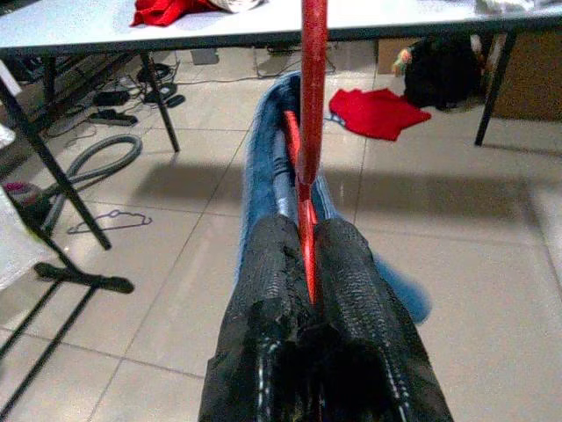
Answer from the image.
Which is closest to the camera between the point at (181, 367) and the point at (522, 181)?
The point at (181, 367).
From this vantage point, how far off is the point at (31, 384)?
Approximately 945 mm.
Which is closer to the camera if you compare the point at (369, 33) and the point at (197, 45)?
The point at (369, 33).
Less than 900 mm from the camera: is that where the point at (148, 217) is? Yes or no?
No.
